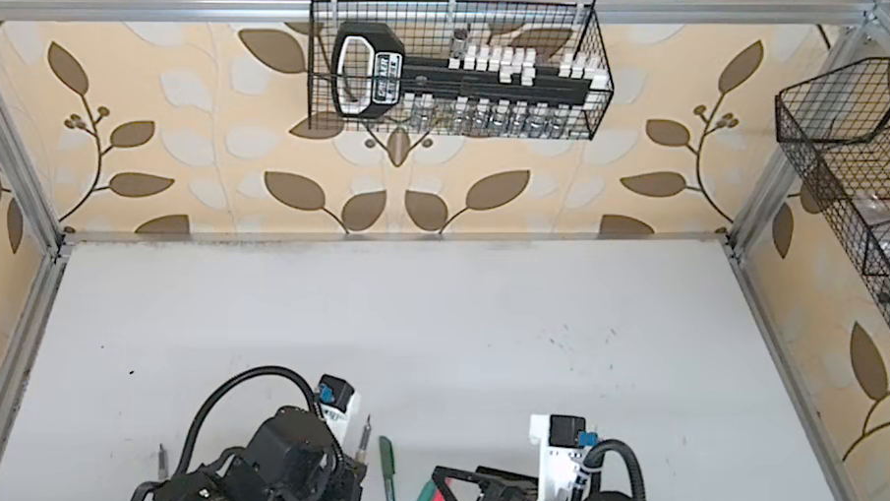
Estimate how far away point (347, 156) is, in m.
1.142
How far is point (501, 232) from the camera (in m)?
1.257
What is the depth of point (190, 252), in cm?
122.4
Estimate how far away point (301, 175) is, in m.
1.163
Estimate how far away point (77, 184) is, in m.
1.188
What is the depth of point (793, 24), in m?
0.969
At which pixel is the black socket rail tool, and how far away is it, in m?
(481, 88), 0.834 m
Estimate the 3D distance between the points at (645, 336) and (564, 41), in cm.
45.1
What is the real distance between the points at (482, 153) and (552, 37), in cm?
22.2
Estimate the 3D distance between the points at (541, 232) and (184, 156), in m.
0.615
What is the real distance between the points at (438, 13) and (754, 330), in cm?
67.6
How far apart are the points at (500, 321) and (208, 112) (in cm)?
53.9
